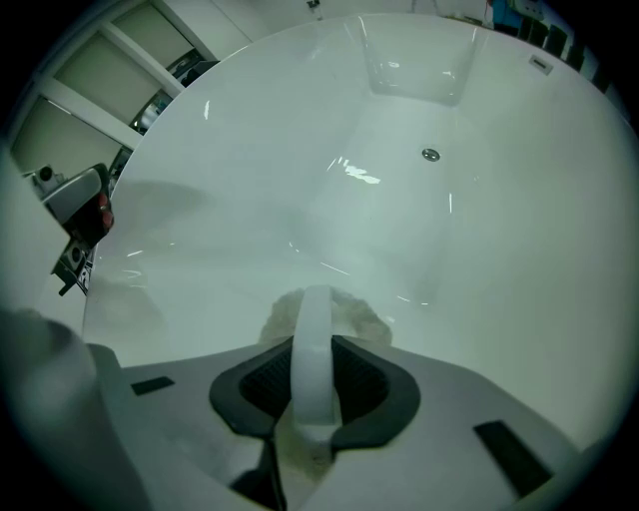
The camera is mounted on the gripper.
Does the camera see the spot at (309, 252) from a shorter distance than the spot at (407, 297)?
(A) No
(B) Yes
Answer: A
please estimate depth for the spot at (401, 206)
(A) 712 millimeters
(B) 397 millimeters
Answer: B
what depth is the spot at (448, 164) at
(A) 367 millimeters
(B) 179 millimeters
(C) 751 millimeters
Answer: A
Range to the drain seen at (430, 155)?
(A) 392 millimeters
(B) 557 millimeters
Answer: A
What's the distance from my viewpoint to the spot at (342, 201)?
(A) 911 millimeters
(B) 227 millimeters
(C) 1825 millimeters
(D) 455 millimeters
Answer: D
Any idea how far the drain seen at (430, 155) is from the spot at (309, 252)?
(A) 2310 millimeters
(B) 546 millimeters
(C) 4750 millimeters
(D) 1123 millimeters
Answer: B
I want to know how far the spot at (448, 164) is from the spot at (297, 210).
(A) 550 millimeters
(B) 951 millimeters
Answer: A
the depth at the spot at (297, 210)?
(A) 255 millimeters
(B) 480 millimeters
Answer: B
